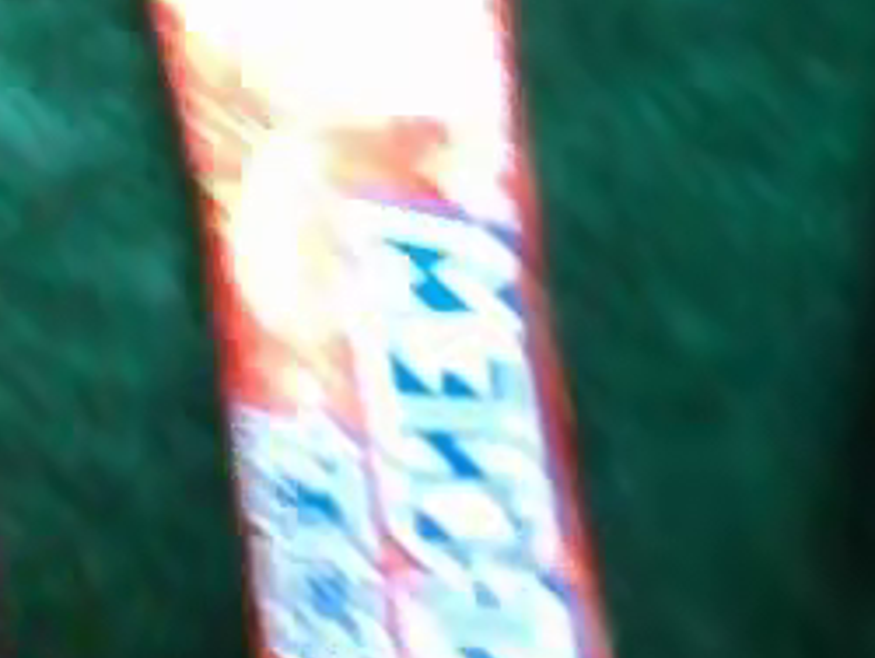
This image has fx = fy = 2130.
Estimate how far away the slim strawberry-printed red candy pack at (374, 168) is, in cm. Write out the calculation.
Physical size ≈ 2.7 cm
Opposite edges: (202, 194), (524, 147)
Apparent size = √((524 − 202)² + (194 − 147)²) = 325 px
Depth = focal length × physical size ÷ apparent size = 2130 × 2.7 ÷ 325 = 17.7 cm
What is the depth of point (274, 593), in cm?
18.3
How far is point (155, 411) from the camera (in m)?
0.191
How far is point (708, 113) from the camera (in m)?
0.193
